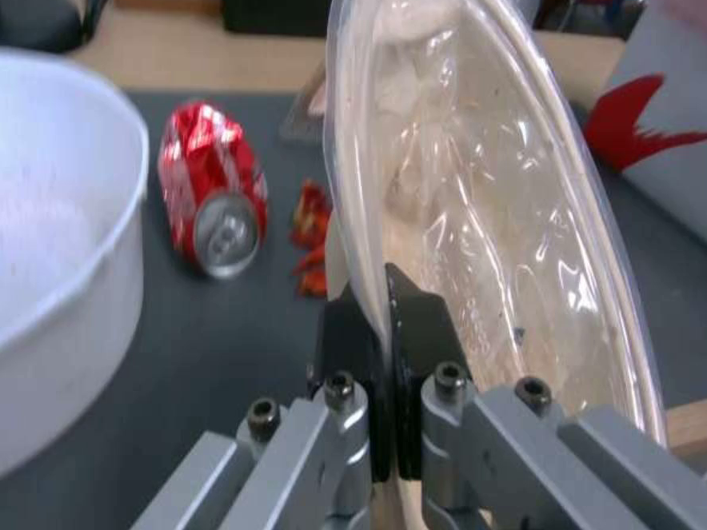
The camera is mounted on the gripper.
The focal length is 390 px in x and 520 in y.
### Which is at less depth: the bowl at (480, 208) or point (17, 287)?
The bowl at (480, 208)

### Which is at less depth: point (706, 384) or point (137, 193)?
Point (137, 193)

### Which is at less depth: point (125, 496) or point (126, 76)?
Point (125, 496)

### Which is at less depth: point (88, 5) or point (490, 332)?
Point (490, 332)

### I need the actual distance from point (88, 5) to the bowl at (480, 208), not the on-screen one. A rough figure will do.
About 601 millimetres

